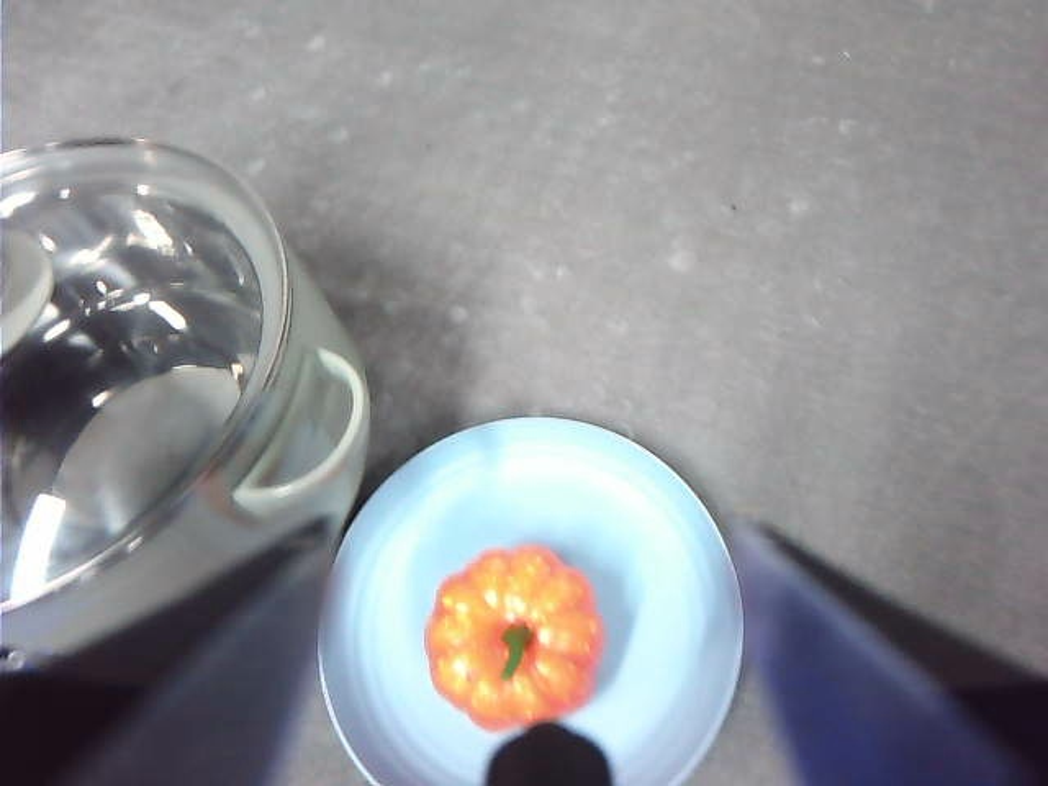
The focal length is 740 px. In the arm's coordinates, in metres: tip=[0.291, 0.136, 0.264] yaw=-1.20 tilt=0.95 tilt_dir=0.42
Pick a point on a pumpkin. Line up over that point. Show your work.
Pumpkin: pixel (511, 636)
Where the gripper would land: (562, 742)
Offset right in the picture ≈ -0.021 m
Offset up in the picture ≈ 0.033 m
Picture right, in the arm's axes = (cos(yaw), sin(yaw)) = (cos(-1.20), sin(-1.20)) = (0.362, -0.932)
Picture up, in the arm's axes = (-sin(yaw), cos(yaw)) = (0.932, 0.362)
Move = offset right · picture right + offset up · picture up = -0.021 · (0.362, -0.932) + 0.033 · (0.932, 0.362) = (0.023, 0.032) m
Target = tip + move = (0.291, 0.136) + (0.023, 0.032) = (0.314, 0.168) m
Distance to move = √(0.023² + 0.032²) = 0.039 m
Lined up to begin with (within 0.02 m)? 0.039 ≥ 0.02, so no
